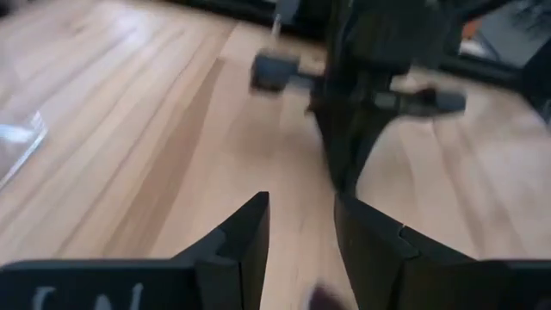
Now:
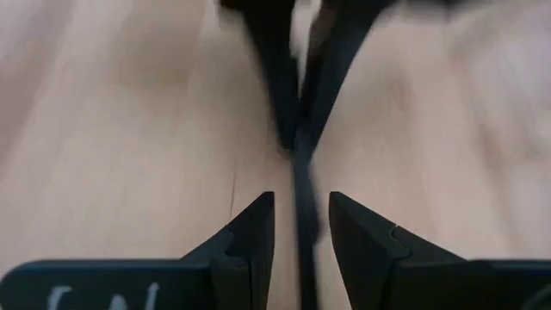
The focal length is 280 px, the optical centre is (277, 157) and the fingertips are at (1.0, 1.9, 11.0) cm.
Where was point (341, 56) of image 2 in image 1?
[370, 136]
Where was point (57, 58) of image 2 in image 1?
[201, 135]
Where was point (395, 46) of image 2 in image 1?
[404, 144]
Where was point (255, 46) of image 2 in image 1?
[320, 132]
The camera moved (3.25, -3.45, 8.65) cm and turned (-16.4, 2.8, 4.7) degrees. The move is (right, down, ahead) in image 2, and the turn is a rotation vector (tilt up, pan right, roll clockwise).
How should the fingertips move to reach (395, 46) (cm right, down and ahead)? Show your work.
In image 1: (404, 144)
Lens distortion: small
Without the rotation = (404, 144) rotated by (16.4, -2.8, -4.7) degrees = (390, 51)
Parallax in x = 390 - 395 = -5 px, too small to triangulate
Depth ≈ 19.9 cm
Right of the camera = (x - centre x) × depth / focal length = (395 - 277) × 19.9 / 280 = 8.4 cm
Down from the camera = (y - centre y) × depth / focal length = (46 - 157) × 19.9 / 280 = -7.9 cm
Offset = (right, down, depth) - fingertips = (8.4, -7.9, 19.9) - (1.0, 1.9, 11.0) = (7.4, -9.8, 8.9) cm
Between the fingers? no
